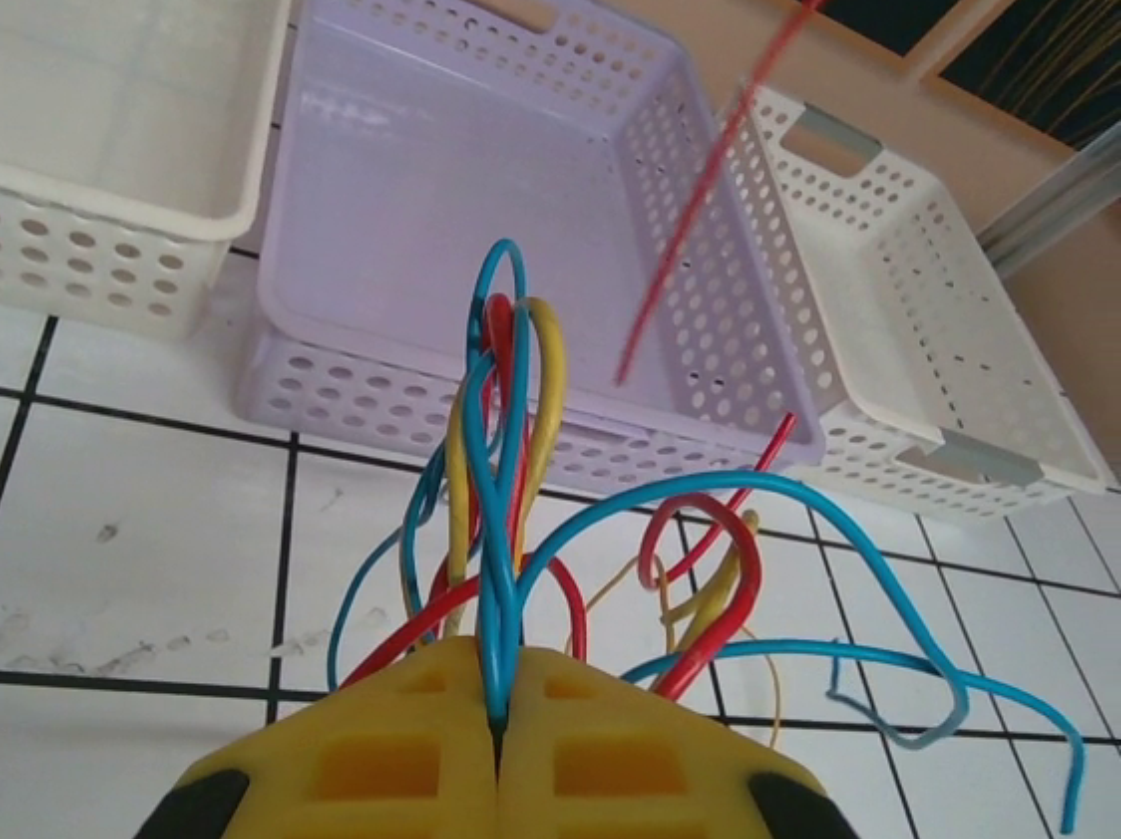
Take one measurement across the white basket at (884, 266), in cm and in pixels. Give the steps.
Physical span ≈ 28.4 cm
Edge pixels: (752, 129), (976, 517)
Span in the image = √((976 − 752)² + (517 − 129)²) = 448 px
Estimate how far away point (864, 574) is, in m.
0.445
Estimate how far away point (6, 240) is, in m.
0.270
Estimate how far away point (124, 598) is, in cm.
26.6
